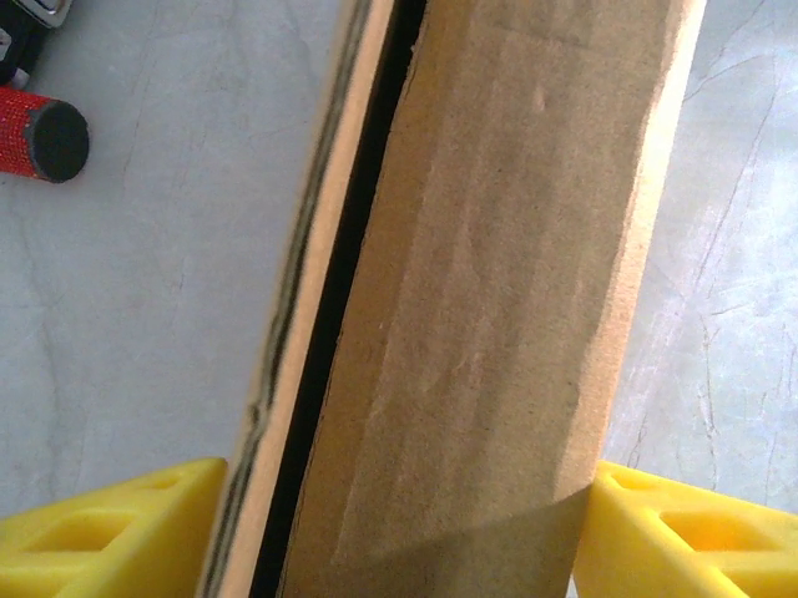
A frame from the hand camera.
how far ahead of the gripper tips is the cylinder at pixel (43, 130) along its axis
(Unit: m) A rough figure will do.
Estimated 0.16 m.
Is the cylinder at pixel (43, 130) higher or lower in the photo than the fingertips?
The cylinder at pixel (43, 130) is higher in the photo.
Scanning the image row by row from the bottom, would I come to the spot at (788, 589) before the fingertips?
Yes.
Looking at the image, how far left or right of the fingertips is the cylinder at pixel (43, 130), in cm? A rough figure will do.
About 16 cm to the left.
